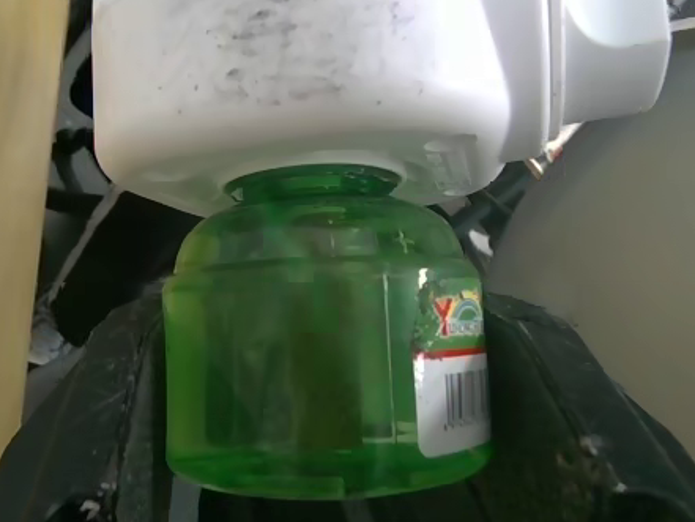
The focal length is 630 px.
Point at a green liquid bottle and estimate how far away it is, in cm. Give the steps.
Position in the image: (317, 354)
Edge pixels: (320, 165), (331, 501)
Span in pixels = √((331 - 320)² + (501 - 165)²) = 336 px
True span ≈ 3.7 cm
Distance = focal length × true span / span in pixels = 630 × 3.7 / 336 = 6.9 cm
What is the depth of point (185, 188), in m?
0.078
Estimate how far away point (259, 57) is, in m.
0.064
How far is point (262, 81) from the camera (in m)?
0.067
